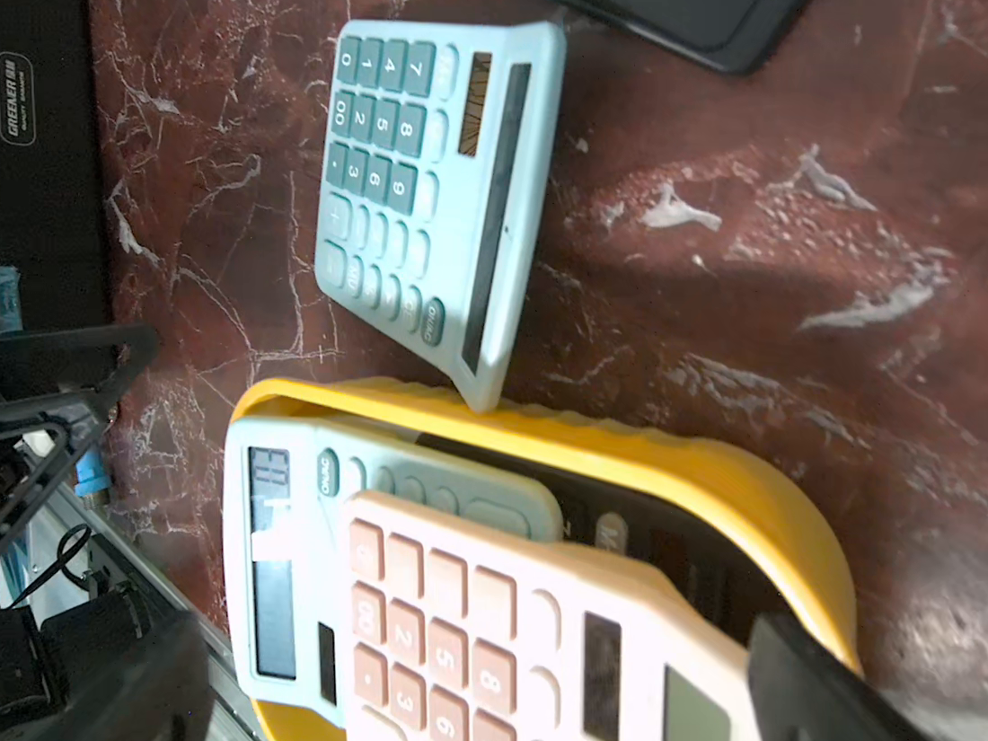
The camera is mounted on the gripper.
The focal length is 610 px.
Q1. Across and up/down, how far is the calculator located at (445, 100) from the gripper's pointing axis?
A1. Shift 1.3 cm to the left and 5.1 cm up.

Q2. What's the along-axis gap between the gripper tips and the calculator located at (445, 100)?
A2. That'd be 17.2 cm.

